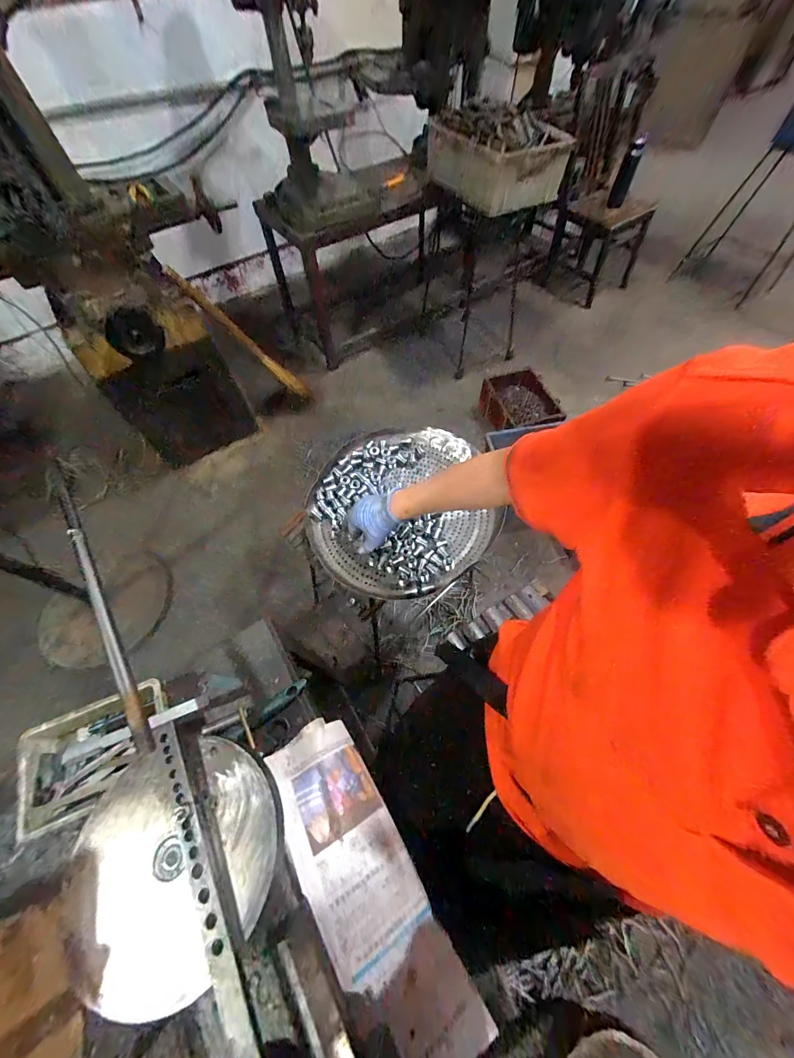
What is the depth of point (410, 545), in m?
0.69
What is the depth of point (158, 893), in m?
0.31
